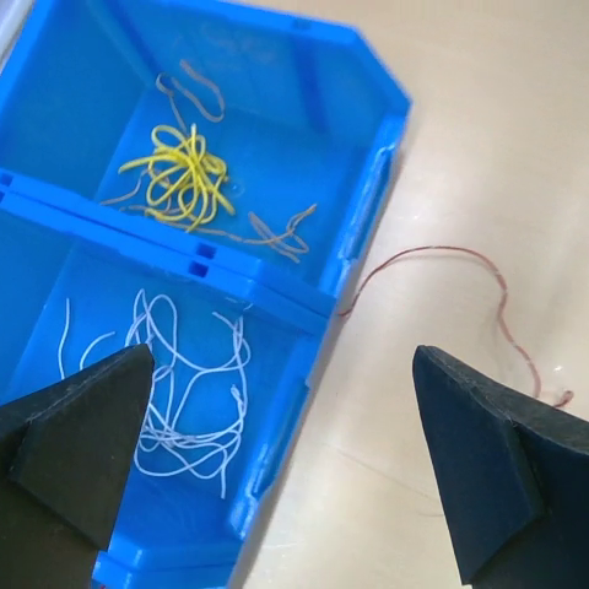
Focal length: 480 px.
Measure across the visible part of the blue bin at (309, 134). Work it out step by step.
Actual size ≈ 24.9 cm
Edge pixels: (16, 45), (385, 191)
Size in pixels = √((385 − 16)² + (191 − 45)²) = 397 px
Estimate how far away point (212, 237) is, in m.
0.367
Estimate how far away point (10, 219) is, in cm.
31.7
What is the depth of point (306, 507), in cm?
32.5
